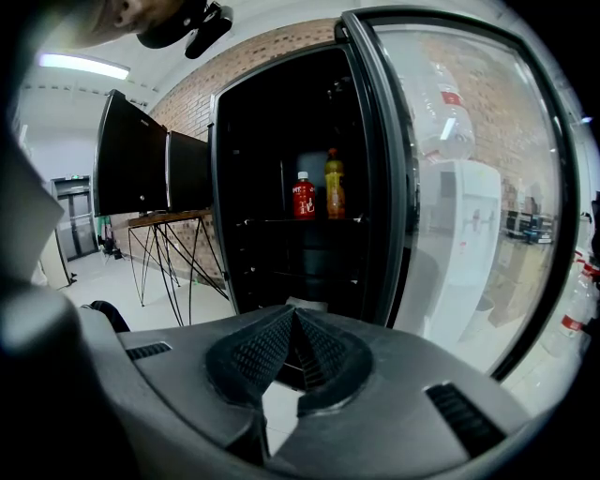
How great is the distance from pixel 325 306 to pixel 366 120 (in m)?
0.64

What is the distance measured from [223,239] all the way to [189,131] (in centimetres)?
160.9

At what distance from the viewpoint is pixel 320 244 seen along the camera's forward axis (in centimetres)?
56.6

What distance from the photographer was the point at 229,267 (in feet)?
1.18

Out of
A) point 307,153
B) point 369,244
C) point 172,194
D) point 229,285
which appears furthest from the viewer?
point 172,194

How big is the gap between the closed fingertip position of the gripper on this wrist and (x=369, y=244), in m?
0.16

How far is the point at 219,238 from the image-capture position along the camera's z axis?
337 mm

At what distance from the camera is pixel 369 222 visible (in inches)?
7.82

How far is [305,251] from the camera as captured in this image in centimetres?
59.6

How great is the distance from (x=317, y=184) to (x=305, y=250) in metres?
0.28

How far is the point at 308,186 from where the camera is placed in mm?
406

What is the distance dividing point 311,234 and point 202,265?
139.9 cm

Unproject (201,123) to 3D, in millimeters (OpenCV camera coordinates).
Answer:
(-953, -1090, 987)

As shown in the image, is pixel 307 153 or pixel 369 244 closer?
pixel 369 244

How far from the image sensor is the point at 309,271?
0.61m

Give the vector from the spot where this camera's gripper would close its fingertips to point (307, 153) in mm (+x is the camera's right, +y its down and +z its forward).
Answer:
(36, -370, 394)

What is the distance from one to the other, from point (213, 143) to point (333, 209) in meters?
0.37

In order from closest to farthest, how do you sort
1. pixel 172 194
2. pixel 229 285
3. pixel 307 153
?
1. pixel 229 285
2. pixel 307 153
3. pixel 172 194

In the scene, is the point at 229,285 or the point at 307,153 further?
the point at 307,153

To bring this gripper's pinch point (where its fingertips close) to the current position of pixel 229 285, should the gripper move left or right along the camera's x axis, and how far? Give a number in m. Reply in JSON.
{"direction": "left", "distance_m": 0.197}

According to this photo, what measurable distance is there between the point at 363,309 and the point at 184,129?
6.819 ft

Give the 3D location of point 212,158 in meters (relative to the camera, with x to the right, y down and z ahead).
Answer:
(-0.210, -0.185, 0.286)

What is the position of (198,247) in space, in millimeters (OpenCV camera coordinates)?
(-1071, 132, 1311)

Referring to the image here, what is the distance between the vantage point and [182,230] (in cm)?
137.9

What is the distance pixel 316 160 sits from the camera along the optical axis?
1.624 feet

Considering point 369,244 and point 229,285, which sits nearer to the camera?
point 369,244
